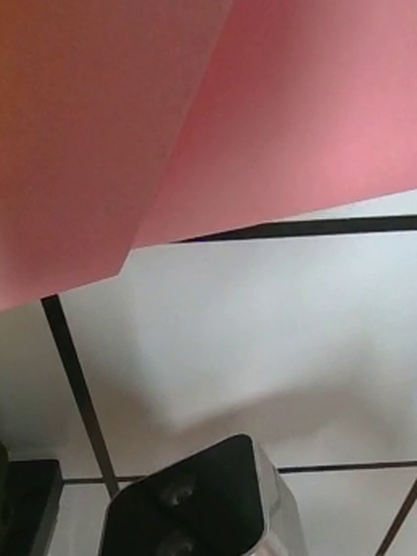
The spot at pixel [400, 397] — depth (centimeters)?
~16.5 cm.

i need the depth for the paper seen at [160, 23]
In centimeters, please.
~8.1 cm.

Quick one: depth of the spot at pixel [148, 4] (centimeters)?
~8.0 cm.

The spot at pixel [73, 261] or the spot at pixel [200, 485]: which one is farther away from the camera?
The spot at pixel [200, 485].

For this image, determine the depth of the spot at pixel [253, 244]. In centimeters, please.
~12.3 cm.

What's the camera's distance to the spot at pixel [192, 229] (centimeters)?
~10.9 cm.

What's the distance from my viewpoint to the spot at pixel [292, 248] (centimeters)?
~12.4 cm.

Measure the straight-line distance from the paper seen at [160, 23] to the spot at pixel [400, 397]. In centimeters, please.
~11.8 cm.

